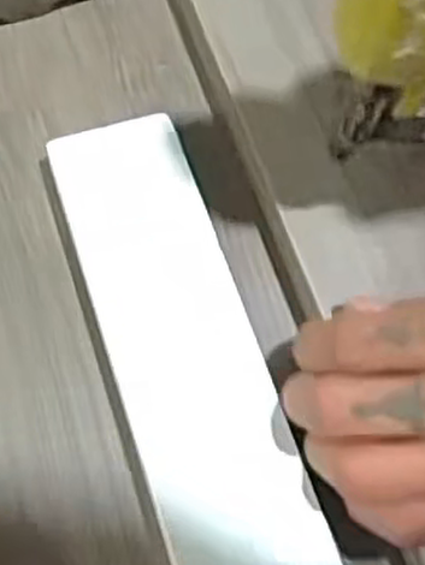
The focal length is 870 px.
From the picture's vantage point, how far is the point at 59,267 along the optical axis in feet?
1.14

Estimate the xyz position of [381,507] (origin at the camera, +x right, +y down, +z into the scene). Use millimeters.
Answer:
(53, 72, 287)

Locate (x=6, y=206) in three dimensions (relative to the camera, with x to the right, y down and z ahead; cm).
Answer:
(-8.6, -3.2, 35.6)

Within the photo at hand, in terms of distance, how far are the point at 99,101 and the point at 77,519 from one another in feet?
0.59

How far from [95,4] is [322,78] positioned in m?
0.11

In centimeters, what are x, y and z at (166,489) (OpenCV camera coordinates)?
(-1.7, 7.3, 30.8)

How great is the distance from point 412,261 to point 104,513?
149 mm

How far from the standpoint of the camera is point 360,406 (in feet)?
0.93

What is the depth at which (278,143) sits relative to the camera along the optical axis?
0.36 meters

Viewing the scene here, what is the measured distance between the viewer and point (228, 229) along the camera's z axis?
0.36 metres

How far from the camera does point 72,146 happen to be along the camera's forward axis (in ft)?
1.17

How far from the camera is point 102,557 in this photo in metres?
0.31

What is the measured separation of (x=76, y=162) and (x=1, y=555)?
0.515 ft

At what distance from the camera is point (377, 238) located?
0.34 metres

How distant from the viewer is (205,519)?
305mm

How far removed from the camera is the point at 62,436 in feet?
1.04

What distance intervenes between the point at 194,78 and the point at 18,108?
7.9cm

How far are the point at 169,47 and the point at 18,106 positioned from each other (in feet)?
0.25
